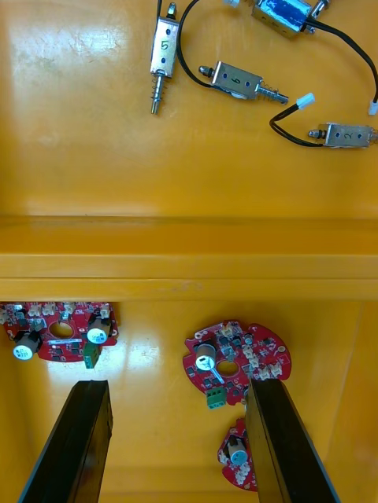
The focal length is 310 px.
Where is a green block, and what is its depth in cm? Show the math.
Pixel: (216, 397)
Endpoints: (207, 399), (226, 397)
Size in the image = √((226 − 207)² + (399 − 397)²) = 19 px
Real size ≈ 1.7 cm
Distance = focal length × real size ÷ size in the image = 310 × 1.7 ÷ 19 = 27.7 cm
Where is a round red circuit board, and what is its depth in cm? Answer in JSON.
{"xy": [246, 477], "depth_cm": 30.4}
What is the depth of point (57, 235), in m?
0.200
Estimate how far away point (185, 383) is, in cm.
28.3
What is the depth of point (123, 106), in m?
0.207
